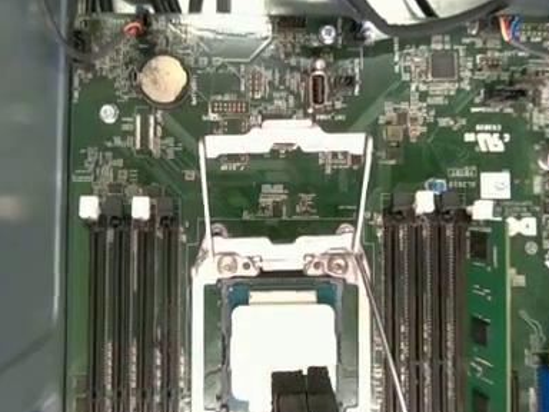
If the robot picked up the cpu cover near 285,143, would it need to carry it left or right to reach the coin battery? -> left
Given a 9.9mm finger opening, is the coin battery too wide? Reply YES or NO. -> YES
Which side of the image would the cpu cover near 285,143 move toward on its way to the thin metal lever, the left or the right? -> right
is the cpu cover near 285,143 down or up from the thin metal lever in the frame -> up
Direction in the image for moving the cpu cover near 285,143 to the coin battery? Answer up or down. -> up
